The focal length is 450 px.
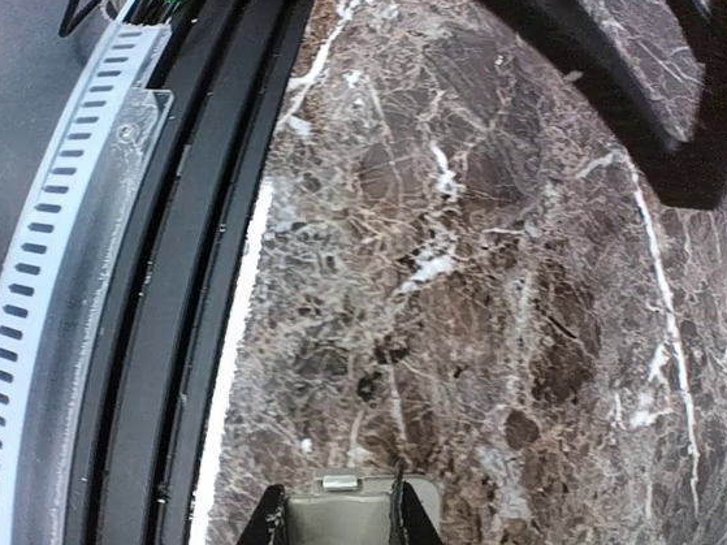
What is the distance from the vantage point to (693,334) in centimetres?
18.8

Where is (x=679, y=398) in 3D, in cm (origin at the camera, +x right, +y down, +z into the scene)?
(15.8, 6.2, 17.8)

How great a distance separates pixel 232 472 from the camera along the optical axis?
160 mm

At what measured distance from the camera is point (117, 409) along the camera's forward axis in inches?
6.52

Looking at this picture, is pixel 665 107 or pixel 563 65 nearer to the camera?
pixel 563 65

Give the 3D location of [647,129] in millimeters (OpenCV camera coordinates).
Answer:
(55, -27, 71)

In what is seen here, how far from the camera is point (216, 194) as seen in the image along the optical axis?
0.194 m

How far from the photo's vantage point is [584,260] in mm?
195

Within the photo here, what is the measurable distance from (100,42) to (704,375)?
39.3 centimetres

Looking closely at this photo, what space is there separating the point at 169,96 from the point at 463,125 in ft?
0.498

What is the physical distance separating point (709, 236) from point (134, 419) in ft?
1.022

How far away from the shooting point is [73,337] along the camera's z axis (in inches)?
6.56

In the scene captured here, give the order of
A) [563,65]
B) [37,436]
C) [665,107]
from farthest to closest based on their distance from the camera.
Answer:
[665,107] → [37,436] → [563,65]

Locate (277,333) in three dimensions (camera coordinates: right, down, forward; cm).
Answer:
(-3.5, 2.5, 17.7)

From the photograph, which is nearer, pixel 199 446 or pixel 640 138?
pixel 640 138

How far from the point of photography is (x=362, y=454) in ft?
0.543

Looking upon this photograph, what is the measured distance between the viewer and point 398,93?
21.6 cm

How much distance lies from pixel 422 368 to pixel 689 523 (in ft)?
0.553

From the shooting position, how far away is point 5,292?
170 mm

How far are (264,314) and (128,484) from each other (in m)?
0.096

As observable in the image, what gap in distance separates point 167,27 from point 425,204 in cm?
18.3

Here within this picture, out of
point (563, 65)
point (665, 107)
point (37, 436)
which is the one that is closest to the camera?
point (563, 65)

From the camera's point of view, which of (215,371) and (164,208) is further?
(164,208)
